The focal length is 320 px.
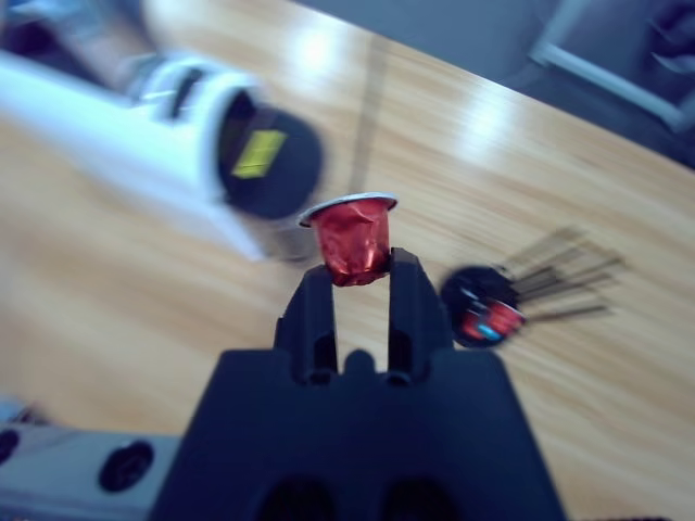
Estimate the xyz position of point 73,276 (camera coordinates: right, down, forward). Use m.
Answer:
(-0.346, 0.001, 0.390)

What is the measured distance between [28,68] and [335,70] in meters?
0.37

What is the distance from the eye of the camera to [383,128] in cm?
47.0

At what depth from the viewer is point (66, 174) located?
0.42m

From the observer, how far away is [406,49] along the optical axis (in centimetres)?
50.5

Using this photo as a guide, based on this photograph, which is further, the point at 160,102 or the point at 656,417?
the point at 656,417

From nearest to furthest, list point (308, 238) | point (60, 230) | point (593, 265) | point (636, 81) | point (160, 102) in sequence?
point (160, 102), point (308, 238), point (60, 230), point (593, 265), point (636, 81)

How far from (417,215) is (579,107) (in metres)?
1.50

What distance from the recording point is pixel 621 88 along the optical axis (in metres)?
1.42

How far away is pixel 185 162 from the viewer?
22.8cm

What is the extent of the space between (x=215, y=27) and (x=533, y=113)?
0.51 meters

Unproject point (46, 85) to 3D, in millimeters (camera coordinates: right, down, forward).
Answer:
(-221, -136, 220)

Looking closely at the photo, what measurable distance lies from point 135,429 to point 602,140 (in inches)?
29.44

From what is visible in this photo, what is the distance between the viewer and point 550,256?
1.460ft

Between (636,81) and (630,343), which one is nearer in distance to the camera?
(630,343)

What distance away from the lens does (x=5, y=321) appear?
1.217ft

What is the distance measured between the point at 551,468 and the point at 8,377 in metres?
0.65

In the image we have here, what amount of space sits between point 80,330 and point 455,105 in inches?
23.04

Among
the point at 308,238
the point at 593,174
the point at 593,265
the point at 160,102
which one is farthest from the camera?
the point at 593,174

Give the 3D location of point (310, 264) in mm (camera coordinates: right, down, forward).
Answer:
(-60, -15, 417)

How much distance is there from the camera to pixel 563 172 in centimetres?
47.6

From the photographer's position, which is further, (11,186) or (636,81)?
(636,81)

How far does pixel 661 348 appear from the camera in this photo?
0.43 metres
